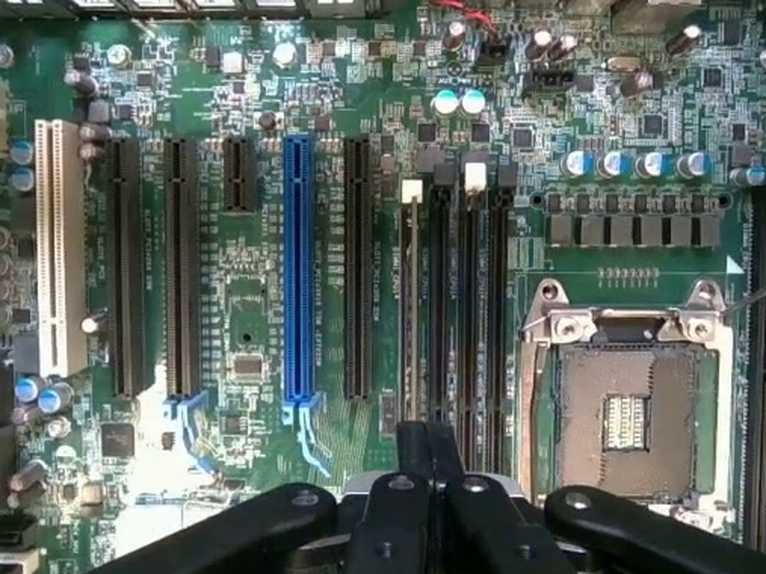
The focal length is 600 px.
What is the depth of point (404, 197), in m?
0.20
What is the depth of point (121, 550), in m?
0.21
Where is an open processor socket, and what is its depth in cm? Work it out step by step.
Pixel: (627, 408)
Edges: (519, 403), (730, 404)
Size in the image = √((730 − 519)² + (404 − 403)²) = 211 px
Real size ≈ 7.6 cm
Depth = focal length × real size ÷ size in the image = 600 × 7.6 ÷ 211 = 21.6 cm
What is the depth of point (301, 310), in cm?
20.6
